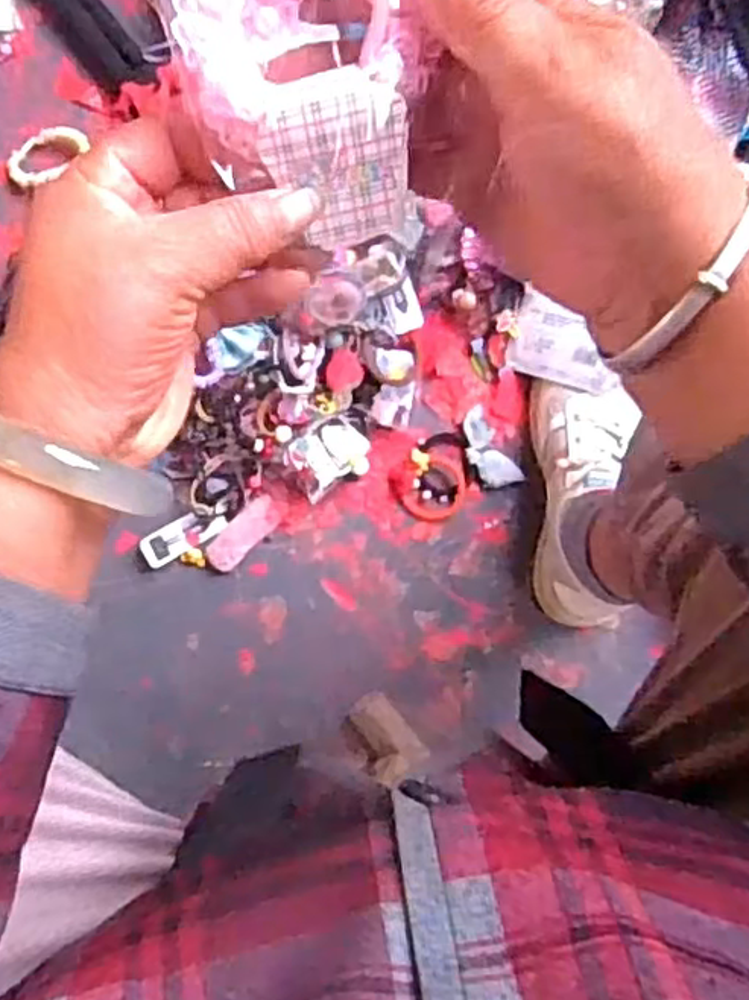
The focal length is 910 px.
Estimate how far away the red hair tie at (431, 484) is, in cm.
76.6
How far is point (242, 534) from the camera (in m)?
0.767
